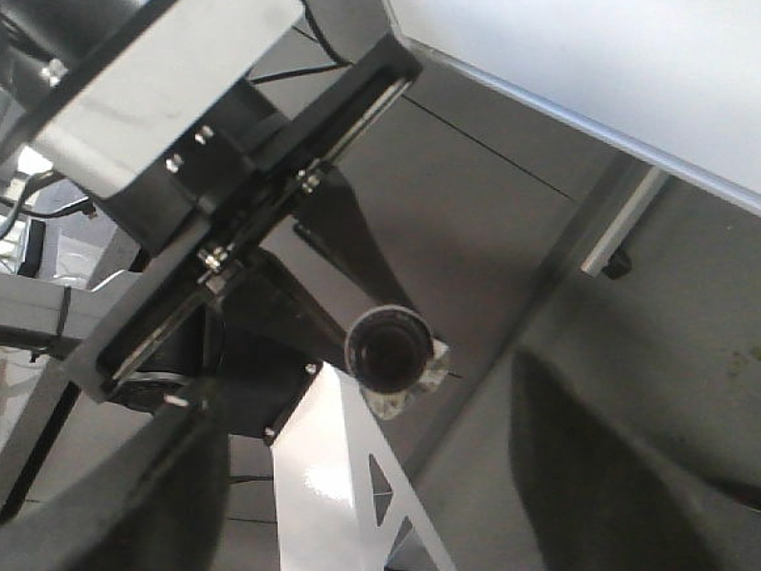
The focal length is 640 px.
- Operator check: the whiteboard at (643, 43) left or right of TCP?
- Right.
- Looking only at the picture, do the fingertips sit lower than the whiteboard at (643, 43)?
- Yes.
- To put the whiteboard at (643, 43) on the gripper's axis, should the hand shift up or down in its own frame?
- Up.
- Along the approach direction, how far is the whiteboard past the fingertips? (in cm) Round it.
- 32 cm.
